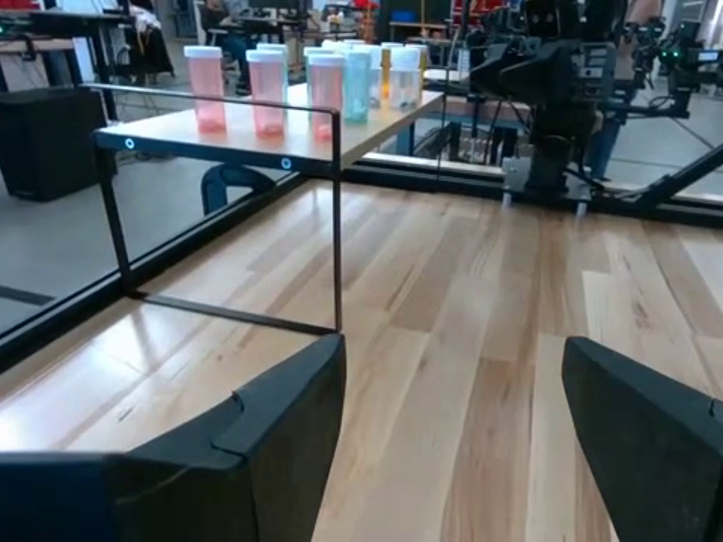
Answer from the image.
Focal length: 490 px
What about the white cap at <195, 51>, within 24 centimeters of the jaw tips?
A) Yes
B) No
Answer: B
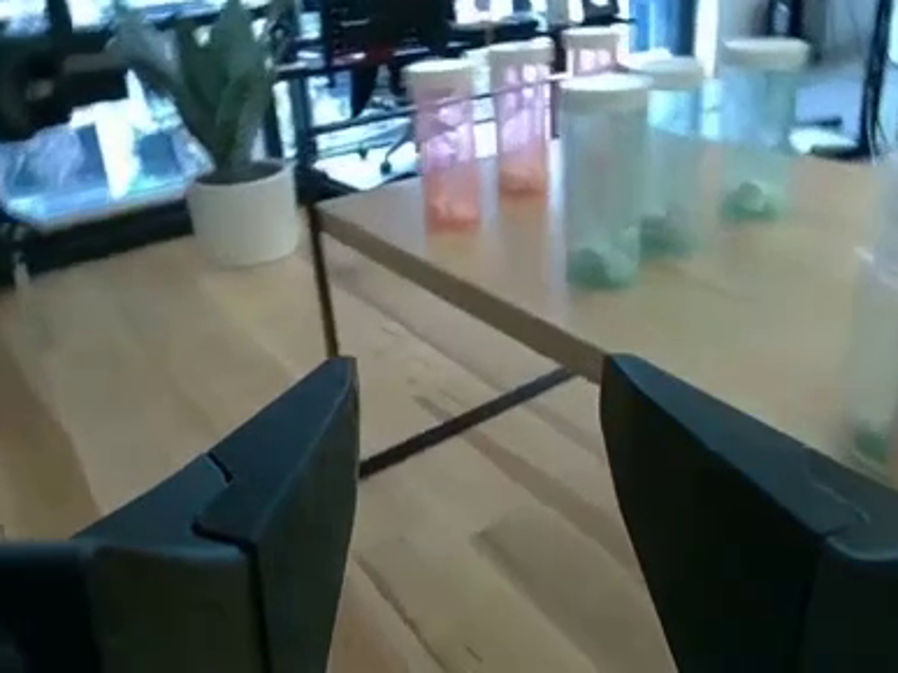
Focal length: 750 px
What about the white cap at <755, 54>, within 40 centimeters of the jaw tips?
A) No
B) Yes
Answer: B
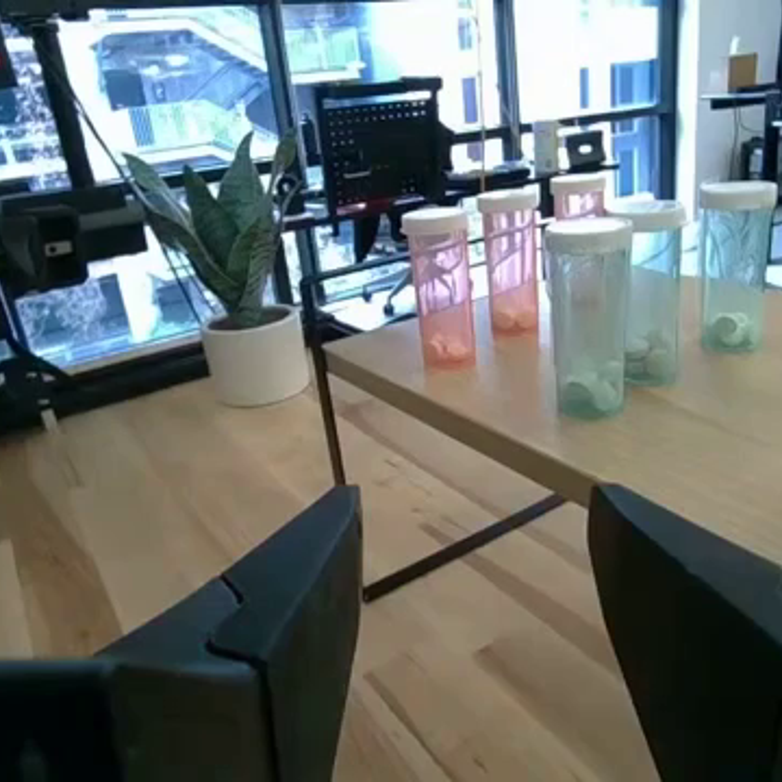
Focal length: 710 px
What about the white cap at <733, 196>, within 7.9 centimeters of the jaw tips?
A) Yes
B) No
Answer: B
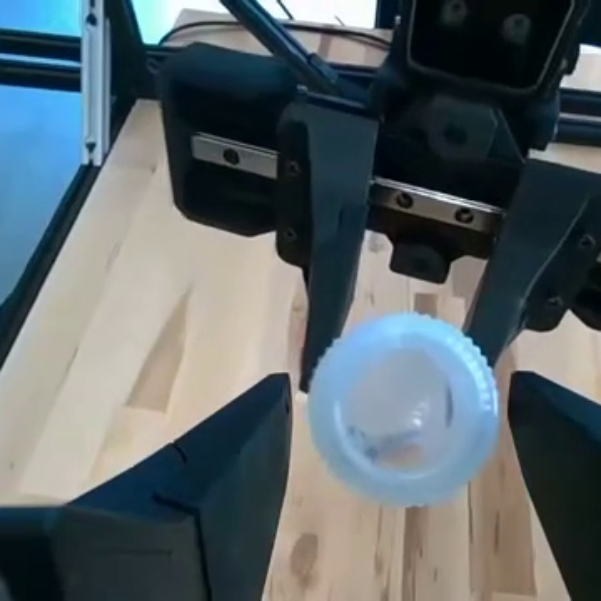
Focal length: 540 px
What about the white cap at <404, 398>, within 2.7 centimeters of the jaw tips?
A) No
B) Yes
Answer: B
